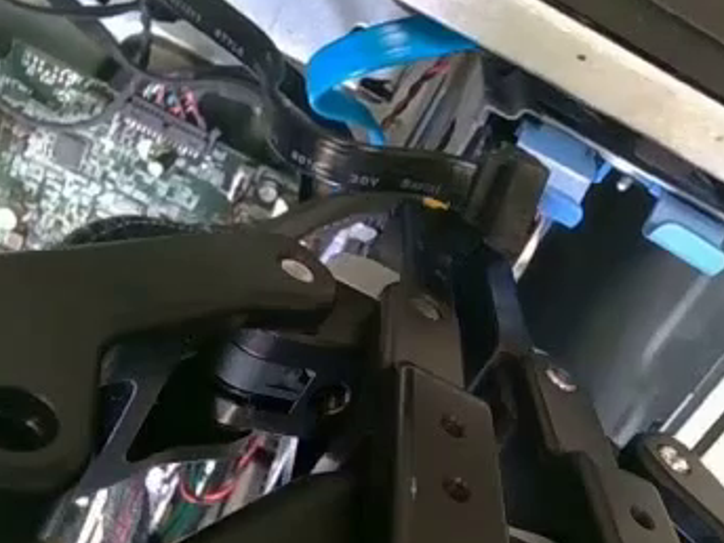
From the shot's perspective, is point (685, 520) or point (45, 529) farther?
point (685, 520)

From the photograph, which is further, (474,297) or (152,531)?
(152,531)

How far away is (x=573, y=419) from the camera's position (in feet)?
0.376

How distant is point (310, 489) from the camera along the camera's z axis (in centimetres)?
8.6

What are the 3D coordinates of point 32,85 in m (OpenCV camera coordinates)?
(-0.117, -0.066, 0.306)

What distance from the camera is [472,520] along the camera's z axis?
81 millimetres

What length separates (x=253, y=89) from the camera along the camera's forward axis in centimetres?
29.2

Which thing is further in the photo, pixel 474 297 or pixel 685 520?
pixel 474 297

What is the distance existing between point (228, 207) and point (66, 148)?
2.45 inches

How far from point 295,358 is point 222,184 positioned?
0.216m

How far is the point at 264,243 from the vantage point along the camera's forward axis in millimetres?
113

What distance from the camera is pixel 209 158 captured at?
31.0cm

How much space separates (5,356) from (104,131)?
250 millimetres

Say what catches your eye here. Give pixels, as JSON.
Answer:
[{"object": "light blue cable", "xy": [375, 62]}, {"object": "disk wire", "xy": [375, 173]}]

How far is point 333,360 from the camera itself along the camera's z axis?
0.110 meters

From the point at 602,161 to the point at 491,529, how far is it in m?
0.106

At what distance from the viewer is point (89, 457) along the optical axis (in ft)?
0.233

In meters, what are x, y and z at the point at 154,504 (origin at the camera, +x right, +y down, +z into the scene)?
(-0.075, 0.084, 0.303)
